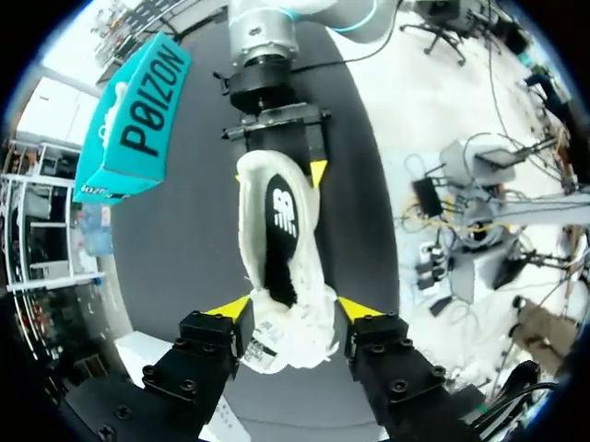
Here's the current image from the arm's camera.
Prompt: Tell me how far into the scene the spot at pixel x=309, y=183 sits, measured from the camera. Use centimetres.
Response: 24.8

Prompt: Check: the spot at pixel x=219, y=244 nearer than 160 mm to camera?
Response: nope

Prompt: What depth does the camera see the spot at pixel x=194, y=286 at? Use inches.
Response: 12.4

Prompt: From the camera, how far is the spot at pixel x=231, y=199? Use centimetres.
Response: 30.0

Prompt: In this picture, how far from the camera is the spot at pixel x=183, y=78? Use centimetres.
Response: 34.0

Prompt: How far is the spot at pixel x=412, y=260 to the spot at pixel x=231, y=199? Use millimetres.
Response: 872

